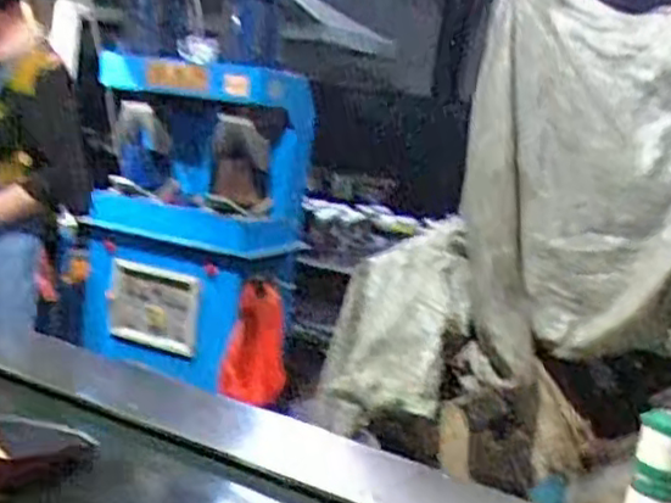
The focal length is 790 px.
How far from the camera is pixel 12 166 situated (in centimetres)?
199.5

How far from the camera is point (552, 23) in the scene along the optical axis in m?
1.581

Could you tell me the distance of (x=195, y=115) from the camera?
2.413 m

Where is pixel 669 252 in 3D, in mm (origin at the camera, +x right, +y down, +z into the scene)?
(611, 2, 1460)

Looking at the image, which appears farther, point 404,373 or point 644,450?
point 404,373

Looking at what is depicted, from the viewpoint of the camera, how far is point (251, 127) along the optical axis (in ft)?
8.124

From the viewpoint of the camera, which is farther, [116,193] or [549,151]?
[116,193]

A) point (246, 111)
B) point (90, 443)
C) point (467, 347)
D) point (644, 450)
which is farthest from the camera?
point (246, 111)

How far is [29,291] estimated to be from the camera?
6.830 ft

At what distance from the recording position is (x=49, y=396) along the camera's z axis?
141.9cm

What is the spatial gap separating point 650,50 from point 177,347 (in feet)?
5.846

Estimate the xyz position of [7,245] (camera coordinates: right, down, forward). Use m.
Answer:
(-0.813, -0.015, 1.940)

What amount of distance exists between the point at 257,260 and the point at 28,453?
1.498m

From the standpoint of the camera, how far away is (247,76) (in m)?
2.367

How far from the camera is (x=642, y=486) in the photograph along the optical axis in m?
1.113

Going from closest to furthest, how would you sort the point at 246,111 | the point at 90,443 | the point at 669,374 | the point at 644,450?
1. the point at 644,450
2. the point at 90,443
3. the point at 669,374
4. the point at 246,111

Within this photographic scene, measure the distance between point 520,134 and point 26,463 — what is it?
1.033 metres

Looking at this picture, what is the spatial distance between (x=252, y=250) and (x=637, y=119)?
141.2cm

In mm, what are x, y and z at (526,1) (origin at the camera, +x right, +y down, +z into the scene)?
(385, -503, 1608)

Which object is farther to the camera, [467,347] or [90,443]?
[467,347]

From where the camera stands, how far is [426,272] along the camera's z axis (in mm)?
1754

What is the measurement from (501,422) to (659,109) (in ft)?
2.173

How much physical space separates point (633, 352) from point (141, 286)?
165.6 centimetres
